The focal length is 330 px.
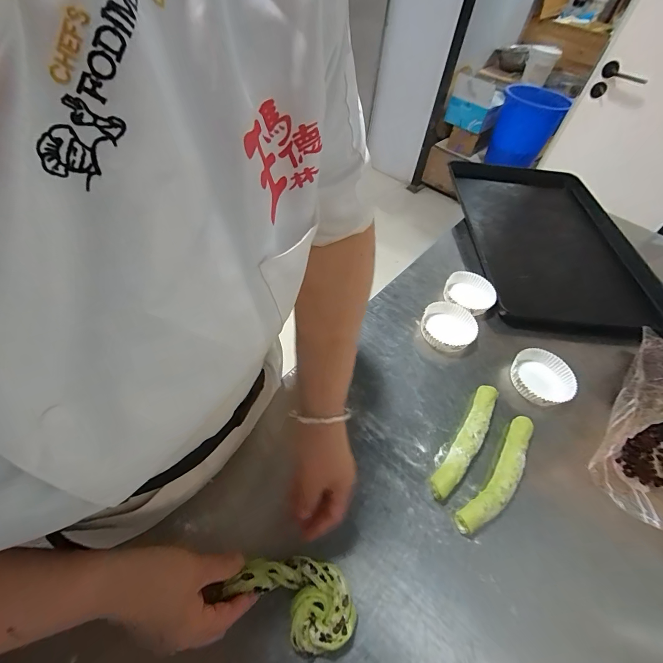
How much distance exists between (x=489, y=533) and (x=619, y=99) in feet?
5.823

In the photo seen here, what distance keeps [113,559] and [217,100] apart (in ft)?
1.084

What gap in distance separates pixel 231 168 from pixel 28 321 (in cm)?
11.0

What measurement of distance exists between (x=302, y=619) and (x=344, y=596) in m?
0.047

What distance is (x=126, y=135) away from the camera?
0.438ft

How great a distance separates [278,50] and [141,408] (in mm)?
193

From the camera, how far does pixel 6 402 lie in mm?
129

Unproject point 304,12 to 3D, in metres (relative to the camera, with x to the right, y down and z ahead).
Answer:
(-0.013, -0.150, 0.157)

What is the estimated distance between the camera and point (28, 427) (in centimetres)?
13.7

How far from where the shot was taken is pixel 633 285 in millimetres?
791

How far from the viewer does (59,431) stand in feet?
0.479

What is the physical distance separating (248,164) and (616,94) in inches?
72.72

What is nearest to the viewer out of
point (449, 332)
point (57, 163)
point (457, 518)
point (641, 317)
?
point (57, 163)

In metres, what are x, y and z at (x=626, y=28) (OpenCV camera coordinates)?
(1.044, -1.071, 1.183)

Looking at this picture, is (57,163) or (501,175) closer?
(57,163)

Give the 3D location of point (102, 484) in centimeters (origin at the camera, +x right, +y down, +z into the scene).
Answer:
(-11.3, 7.6, 16.5)

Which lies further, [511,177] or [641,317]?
[511,177]

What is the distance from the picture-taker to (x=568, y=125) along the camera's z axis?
4.901ft

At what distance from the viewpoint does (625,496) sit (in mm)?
457

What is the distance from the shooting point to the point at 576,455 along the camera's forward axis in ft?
1.678

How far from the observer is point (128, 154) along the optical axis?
0.136 m

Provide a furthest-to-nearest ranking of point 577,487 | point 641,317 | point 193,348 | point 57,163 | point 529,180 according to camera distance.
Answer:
point 529,180, point 641,317, point 577,487, point 193,348, point 57,163

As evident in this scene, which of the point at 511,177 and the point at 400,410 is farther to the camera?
the point at 511,177
